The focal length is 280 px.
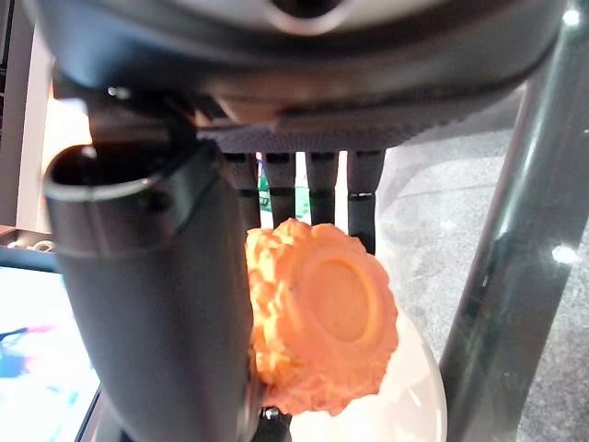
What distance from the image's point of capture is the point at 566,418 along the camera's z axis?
0.194m

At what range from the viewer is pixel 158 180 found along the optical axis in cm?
4.5

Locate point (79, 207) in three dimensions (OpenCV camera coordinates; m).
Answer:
(-0.036, -0.004, 0.046)

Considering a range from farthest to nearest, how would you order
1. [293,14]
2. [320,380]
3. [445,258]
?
1. [445,258]
2. [320,380]
3. [293,14]

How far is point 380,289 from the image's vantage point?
0.117 meters

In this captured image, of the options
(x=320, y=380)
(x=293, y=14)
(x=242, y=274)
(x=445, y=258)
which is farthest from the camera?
(x=445, y=258)

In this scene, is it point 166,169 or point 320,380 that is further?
point 320,380

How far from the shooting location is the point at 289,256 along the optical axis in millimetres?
104

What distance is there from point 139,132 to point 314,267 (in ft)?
0.242

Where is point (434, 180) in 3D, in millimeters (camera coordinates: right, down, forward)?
(303, -105, 594)

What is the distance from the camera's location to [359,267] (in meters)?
0.114

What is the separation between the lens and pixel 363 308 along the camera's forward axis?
113 millimetres

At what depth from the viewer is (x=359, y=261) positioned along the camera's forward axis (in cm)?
11.5

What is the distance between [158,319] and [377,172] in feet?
0.335

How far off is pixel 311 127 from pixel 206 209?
2.9cm

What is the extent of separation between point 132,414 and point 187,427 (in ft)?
0.047

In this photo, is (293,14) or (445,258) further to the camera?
(445,258)

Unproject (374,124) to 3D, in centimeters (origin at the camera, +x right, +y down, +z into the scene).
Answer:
(1.9, -2.5, 6.5)

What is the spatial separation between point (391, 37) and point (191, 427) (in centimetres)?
9.9

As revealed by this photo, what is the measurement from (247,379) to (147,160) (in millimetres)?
65

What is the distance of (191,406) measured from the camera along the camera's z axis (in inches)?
2.81

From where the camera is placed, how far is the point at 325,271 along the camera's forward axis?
10.7 cm

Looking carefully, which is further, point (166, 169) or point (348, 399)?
point (348, 399)
